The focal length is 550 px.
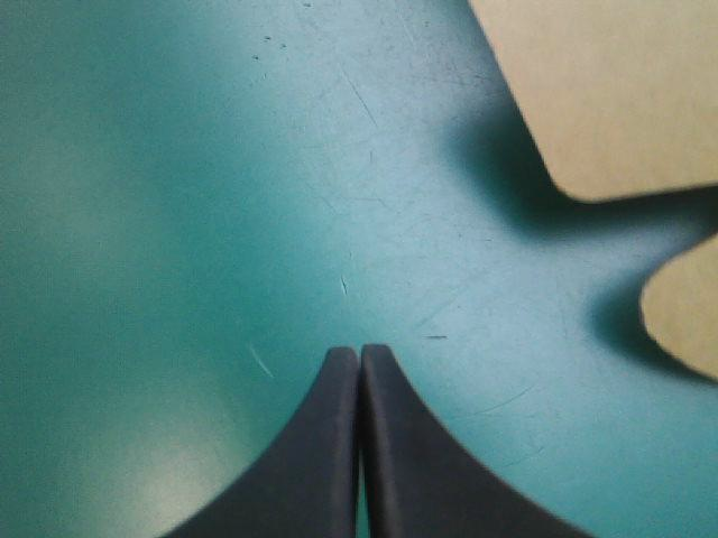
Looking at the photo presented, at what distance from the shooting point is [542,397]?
0.243 metres

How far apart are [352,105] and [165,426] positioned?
17.8 cm

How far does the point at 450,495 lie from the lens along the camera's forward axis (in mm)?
66

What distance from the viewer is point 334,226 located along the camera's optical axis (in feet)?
0.885

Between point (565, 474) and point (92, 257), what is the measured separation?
0.240 meters

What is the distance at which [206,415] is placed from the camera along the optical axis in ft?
0.830

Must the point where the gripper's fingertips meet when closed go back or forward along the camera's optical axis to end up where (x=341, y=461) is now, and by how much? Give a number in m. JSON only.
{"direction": "back", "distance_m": 0.045}

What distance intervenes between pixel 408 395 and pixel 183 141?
23.0 centimetres

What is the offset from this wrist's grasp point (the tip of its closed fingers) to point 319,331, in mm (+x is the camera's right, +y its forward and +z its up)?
(-18, 138, -10)

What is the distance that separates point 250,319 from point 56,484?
111 mm

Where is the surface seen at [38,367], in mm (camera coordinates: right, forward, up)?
(-149, 265, -60)

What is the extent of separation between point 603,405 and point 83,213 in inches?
10.28

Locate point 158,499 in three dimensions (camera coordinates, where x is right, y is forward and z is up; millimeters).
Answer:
(-86, 246, -114)

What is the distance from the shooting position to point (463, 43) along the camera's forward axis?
0.288m

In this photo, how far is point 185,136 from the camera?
288 millimetres

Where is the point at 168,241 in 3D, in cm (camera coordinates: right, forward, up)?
(-9.2, 27.5, 0.0)

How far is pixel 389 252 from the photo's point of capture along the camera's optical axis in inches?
10.41

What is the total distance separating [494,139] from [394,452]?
0.222 meters

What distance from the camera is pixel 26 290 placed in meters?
0.275

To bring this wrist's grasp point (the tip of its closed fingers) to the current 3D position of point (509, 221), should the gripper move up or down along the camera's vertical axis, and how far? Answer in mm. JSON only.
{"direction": "up", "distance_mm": 41}

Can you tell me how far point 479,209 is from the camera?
0.873ft

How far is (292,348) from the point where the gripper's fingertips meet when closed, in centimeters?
14.2
